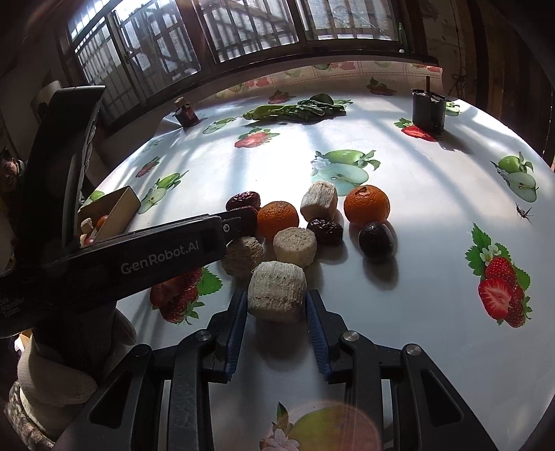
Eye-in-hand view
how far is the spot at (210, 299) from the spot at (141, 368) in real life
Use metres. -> approx. 0.093 metres
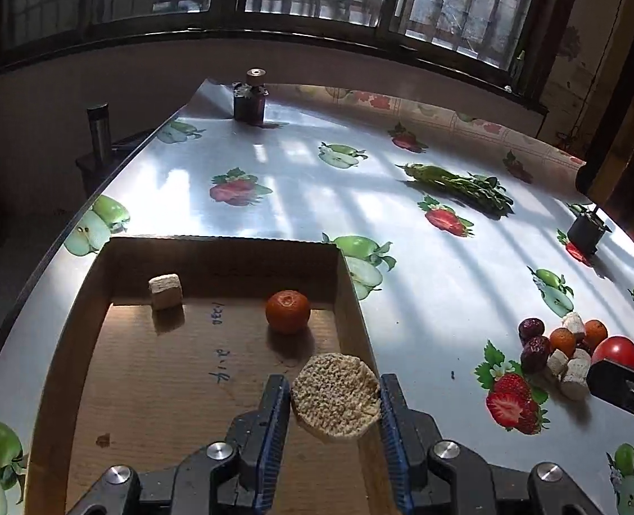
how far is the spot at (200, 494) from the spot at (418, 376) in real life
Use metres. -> approx. 0.220 metres
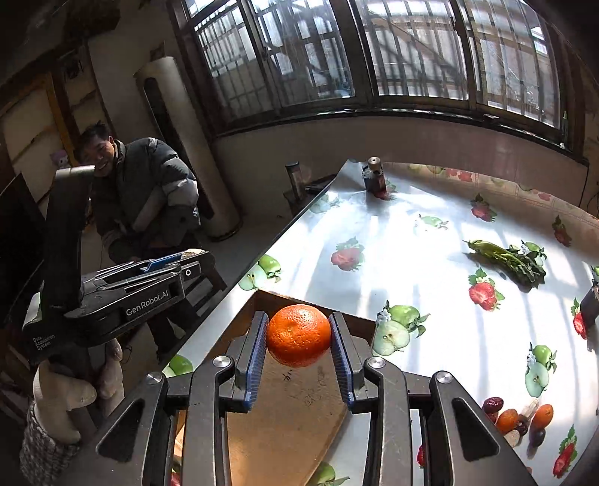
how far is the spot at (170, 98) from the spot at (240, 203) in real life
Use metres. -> approx. 1.211 metres
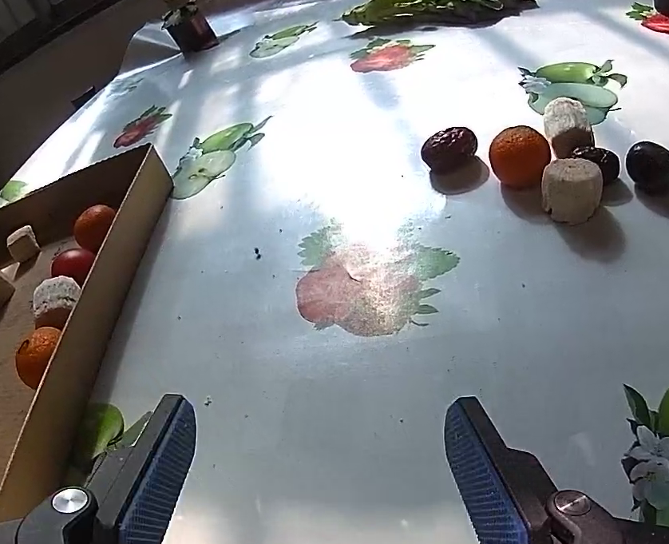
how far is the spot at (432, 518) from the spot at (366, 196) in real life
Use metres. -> approx. 0.173 metres
